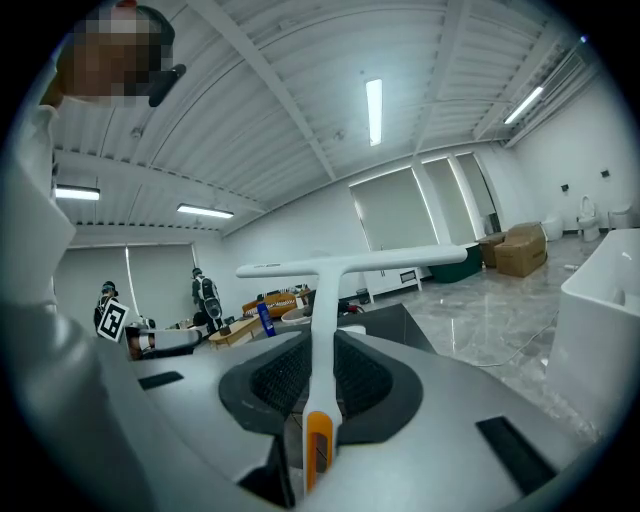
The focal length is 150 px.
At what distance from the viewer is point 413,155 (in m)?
2.710

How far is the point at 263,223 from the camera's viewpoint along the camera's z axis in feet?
12.696

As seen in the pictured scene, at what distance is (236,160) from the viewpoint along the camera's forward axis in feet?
6.118

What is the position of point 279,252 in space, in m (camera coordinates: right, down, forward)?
(-1.110, -0.128, 3.785)

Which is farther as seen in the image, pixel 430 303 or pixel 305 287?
pixel 305 287

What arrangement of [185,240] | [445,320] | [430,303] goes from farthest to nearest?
[185,240] > [430,303] > [445,320]

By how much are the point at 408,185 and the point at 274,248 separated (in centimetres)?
357.3

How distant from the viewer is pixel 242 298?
425.6 centimetres

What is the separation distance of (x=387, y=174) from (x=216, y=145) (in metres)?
3.285

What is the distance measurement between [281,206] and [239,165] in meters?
1.737

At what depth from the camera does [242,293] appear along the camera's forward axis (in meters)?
4.237

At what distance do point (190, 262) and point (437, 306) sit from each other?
538.1 centimetres

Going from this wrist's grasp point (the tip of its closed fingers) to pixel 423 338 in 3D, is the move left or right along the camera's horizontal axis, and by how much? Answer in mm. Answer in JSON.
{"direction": "right", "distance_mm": 316}

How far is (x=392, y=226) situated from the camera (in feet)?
10.172

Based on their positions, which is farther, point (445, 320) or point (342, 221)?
point (342, 221)

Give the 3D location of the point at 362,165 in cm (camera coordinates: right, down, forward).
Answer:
(84.6, -196.1, 286.9)

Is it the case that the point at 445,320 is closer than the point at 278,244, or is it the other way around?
the point at 445,320

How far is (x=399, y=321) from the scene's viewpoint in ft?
1.767

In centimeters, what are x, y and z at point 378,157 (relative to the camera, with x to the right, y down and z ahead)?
(118.2, -212.5, 275.4)

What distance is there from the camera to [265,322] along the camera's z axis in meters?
0.741

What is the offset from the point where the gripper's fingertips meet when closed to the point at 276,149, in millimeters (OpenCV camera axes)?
(-695, -1694, 1846)

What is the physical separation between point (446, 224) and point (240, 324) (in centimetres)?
436.4

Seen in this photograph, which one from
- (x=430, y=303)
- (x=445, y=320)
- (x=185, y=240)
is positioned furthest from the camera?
(x=185, y=240)

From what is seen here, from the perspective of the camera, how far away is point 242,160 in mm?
1913

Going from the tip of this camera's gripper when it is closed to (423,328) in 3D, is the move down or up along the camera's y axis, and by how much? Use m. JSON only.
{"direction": "down", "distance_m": 0.758}

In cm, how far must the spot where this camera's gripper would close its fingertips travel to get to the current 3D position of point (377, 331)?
52.7

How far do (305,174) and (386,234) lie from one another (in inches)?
84.82
